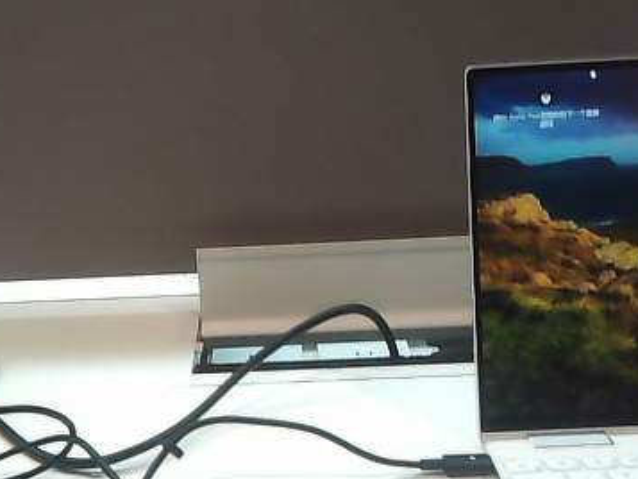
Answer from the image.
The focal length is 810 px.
> what is distance of point (445, 304) to the camera
Tell me briefly.
The camera is 613mm from point (445, 304).
> Distance of point (429, 403) relative to point (445, 304)? Tell me briefly.
I'd say 141mm.
> What depth does the camera see point (410, 143) at? Tell me briefly.
Point (410, 143) sits about 610mm away.
> Give an estimate of the distance between point (197, 63) and point (410, 143). Tell me briefly.
~164mm
> If I'm looking through this camera, how far away is point (429, 403)? Tell me briefly.
Approximately 484mm.
